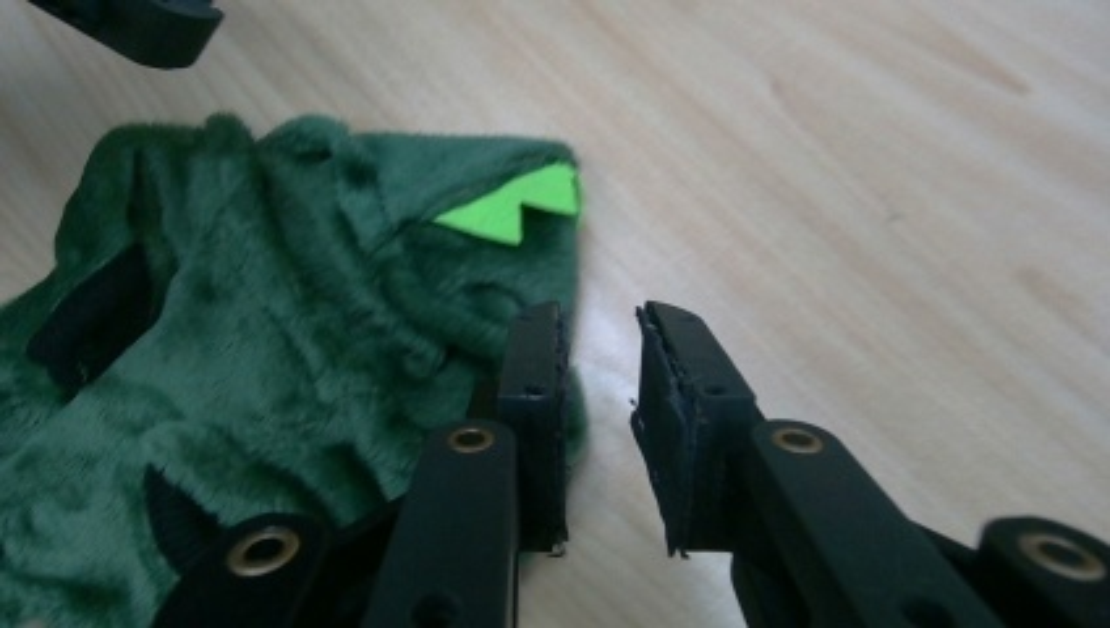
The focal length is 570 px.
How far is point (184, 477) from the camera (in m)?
0.12
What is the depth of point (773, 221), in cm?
16.6
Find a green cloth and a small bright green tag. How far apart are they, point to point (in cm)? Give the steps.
Green cloth: pixel (336, 307), depth ≈ 15.6 cm
Small bright green tag: pixel (488, 218), depth ≈ 15.2 cm
Difference in the image plane ≈ 4.9 cm
Depth difference = 15.6 - 15.2 = 0.4 cm
Distance = sqrt(difference in the image plane^2 + depth difference^2) = sqrt(4.9^2 + 0.4^2) = 4.9 cm
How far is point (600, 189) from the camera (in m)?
0.17
